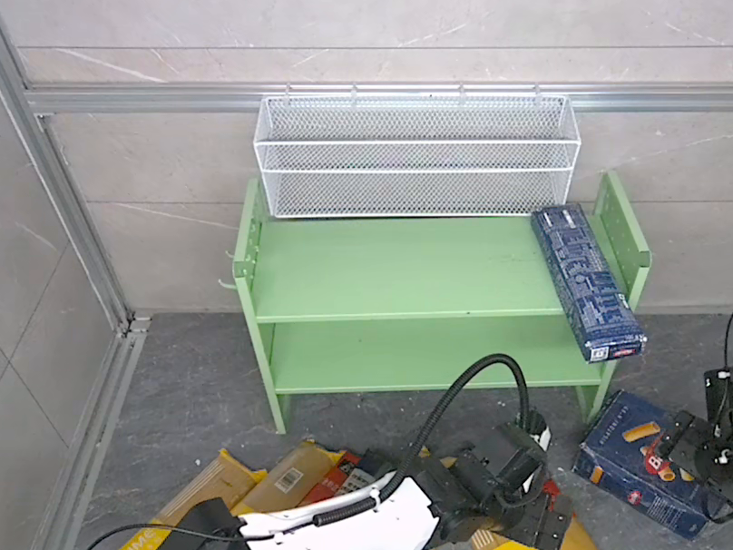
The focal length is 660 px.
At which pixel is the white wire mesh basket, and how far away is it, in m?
(307, 168), 1.019 m
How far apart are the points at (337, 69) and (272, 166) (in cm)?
16.5
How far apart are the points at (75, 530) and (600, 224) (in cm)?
88.9
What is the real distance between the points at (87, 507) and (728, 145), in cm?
110.7
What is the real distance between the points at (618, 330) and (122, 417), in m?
0.791
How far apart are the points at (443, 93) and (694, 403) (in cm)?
64.1
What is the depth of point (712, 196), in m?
1.085
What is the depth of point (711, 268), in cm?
119.1
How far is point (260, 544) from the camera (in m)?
0.488
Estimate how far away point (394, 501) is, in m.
0.580
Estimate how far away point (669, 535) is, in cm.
95.0
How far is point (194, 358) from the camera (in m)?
1.166
